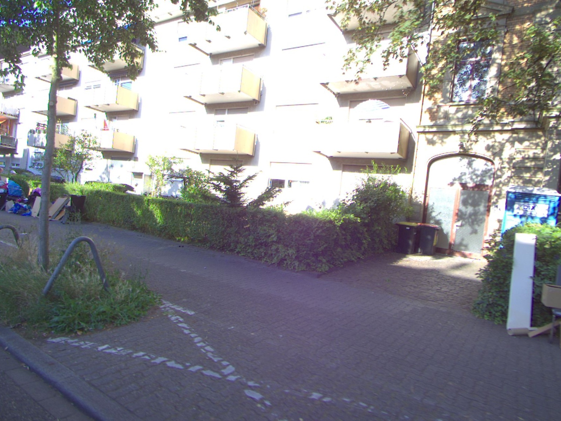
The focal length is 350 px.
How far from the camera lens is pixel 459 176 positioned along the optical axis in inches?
499

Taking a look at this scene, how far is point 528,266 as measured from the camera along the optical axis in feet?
16.6

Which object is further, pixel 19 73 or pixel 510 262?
pixel 19 73

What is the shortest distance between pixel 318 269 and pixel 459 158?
8440 mm

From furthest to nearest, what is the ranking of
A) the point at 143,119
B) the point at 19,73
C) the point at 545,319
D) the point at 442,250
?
the point at 143,119 → the point at 442,250 → the point at 19,73 → the point at 545,319

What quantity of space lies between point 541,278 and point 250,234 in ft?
19.6

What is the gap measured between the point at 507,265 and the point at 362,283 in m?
2.60

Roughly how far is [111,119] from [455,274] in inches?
990

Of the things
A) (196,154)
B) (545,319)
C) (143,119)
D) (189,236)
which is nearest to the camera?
(545,319)

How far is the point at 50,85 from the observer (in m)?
5.04

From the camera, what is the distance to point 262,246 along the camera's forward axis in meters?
8.24

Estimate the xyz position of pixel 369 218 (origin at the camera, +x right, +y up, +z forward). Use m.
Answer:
(2.70, -0.22, 10.39)

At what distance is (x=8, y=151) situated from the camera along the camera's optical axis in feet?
117

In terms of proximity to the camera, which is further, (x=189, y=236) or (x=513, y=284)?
(x=189, y=236)

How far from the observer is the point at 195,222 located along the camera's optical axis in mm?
9501

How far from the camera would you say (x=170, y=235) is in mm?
10003

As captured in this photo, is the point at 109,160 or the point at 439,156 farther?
the point at 109,160

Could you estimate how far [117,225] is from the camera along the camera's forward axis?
38.7 feet

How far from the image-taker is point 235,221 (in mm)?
8763

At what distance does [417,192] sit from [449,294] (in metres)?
7.16

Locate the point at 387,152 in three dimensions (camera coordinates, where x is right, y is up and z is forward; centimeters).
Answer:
(390, 204, 1245)

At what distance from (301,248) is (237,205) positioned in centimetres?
273

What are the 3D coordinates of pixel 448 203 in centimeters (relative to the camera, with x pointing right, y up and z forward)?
(635, 24, 1277)
